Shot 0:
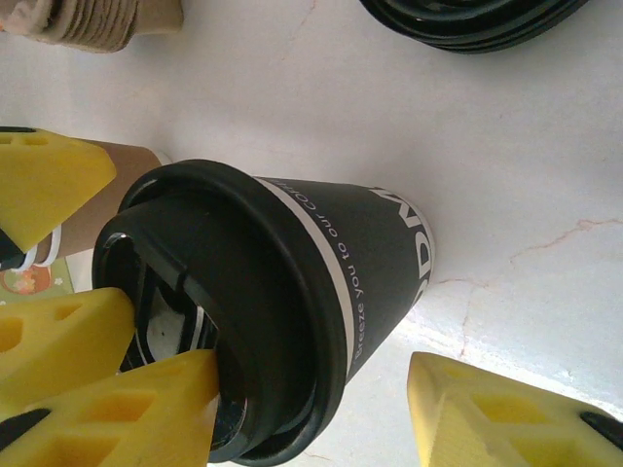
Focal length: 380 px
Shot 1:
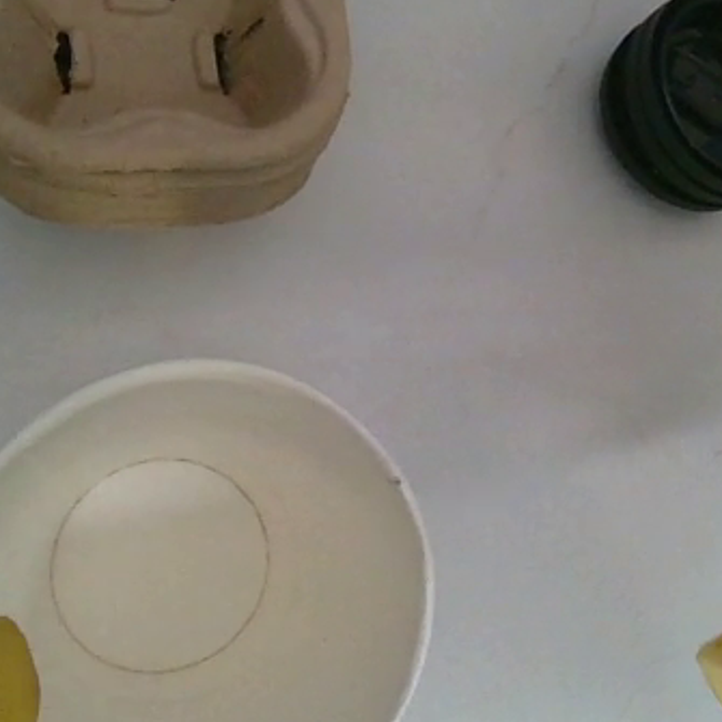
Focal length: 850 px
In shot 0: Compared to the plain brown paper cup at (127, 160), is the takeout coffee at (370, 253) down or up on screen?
Down

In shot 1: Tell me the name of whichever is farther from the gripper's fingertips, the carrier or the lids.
The lids

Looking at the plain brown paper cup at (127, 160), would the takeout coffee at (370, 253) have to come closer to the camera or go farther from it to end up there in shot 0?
Farther

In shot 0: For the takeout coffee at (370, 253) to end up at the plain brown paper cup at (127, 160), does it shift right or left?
Left

